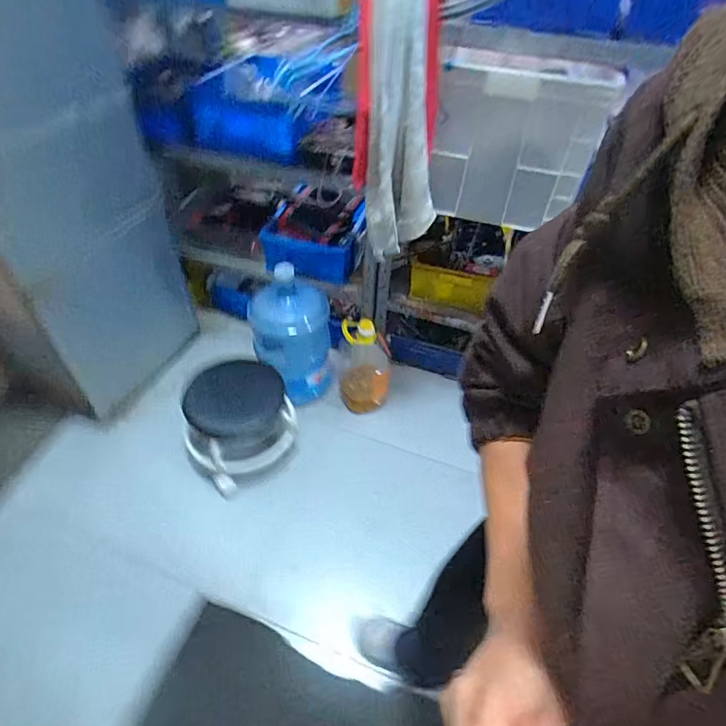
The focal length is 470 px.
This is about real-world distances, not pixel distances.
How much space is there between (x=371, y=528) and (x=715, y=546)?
1.20 metres

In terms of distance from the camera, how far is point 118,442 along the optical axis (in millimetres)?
1424

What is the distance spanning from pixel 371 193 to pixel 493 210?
1.159 ft

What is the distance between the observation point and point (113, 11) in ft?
4.23

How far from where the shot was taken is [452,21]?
870 mm

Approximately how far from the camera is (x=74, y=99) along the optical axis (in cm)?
111.2

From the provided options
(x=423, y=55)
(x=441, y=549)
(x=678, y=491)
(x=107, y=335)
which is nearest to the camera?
(x=678, y=491)

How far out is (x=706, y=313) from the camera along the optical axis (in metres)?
0.17

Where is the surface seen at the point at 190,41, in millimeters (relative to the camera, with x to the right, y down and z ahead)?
(-544, -1018, 1471)

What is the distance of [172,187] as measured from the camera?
1.43 metres

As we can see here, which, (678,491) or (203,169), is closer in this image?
(678,491)

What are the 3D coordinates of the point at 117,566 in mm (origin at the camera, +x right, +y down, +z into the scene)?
(-610, 507, 1158)

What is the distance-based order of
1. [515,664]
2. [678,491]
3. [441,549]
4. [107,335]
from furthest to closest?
1. [107,335]
2. [441,549]
3. [515,664]
4. [678,491]

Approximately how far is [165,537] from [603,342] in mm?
1281

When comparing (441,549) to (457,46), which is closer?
(457,46)

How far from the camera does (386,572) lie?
1.20m

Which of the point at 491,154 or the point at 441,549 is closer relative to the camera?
the point at 491,154

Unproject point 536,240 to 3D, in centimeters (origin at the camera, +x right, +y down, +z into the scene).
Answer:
(12.4, -8.7, 33.3)

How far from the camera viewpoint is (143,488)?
1.31 meters

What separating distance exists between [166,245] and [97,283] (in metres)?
0.25

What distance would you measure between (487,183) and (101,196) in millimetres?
1092

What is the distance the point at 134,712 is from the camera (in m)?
0.99

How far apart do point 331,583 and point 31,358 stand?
1142mm
